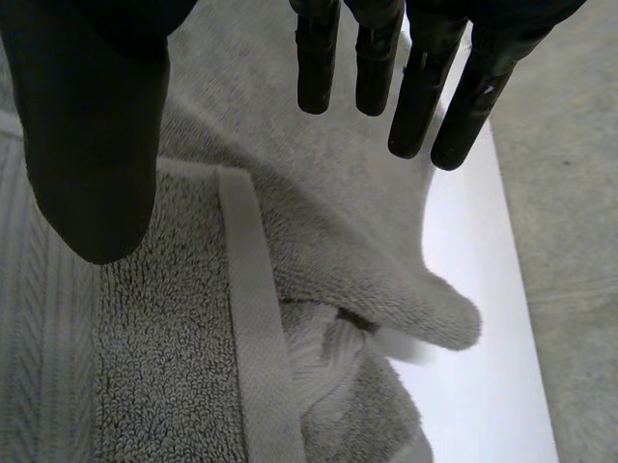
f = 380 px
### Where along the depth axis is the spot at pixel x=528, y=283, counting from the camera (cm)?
58.1 centimeters

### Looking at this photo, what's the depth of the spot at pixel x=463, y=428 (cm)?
35.6 centimeters

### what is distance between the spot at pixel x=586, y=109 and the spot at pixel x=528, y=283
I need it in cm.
30.1 centimeters

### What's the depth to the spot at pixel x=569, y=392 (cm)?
49.8 centimeters

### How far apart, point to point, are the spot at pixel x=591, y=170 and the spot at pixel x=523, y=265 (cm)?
17.5 centimeters

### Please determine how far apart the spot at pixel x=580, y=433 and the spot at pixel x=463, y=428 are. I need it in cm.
24.0 centimeters

